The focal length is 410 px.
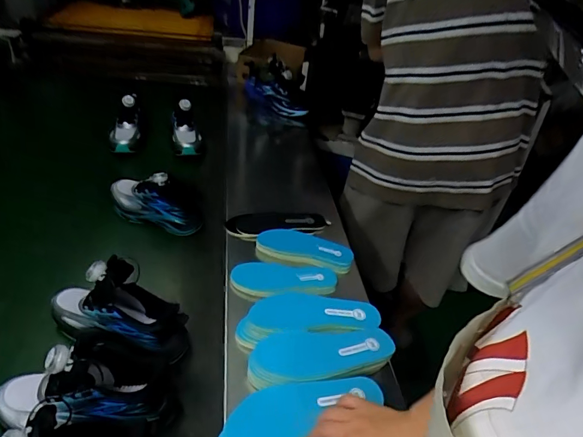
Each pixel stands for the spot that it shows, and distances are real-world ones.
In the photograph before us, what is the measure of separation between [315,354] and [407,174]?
20.52 inches

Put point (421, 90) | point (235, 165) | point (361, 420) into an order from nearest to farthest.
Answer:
point (361, 420) < point (421, 90) < point (235, 165)

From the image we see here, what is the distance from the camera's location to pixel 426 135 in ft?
2.870

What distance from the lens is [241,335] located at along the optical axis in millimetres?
581

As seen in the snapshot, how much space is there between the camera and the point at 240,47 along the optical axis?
1.409 m

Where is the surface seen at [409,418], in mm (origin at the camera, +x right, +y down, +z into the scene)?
(119, 201, 413)

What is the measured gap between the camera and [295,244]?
758 millimetres

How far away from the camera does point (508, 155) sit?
902mm

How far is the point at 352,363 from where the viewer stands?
54.0 centimetres

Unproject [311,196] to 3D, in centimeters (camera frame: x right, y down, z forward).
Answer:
(7.0, -8.0, 148.8)

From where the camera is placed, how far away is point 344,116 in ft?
4.586

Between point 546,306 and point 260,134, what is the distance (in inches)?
43.18

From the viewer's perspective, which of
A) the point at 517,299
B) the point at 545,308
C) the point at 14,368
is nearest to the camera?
the point at 545,308

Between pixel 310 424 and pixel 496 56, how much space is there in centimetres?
70.7

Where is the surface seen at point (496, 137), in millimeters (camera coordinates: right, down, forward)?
(421, -168, 859)

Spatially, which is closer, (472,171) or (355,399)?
(355,399)

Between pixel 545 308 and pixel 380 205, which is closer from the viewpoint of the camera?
pixel 545 308

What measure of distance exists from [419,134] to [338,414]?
628 mm

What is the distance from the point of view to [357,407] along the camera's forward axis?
439 millimetres

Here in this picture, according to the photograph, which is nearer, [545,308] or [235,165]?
[545,308]

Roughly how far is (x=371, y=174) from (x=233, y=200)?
557 mm

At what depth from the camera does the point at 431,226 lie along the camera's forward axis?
1083 millimetres

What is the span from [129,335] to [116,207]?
34.0 centimetres
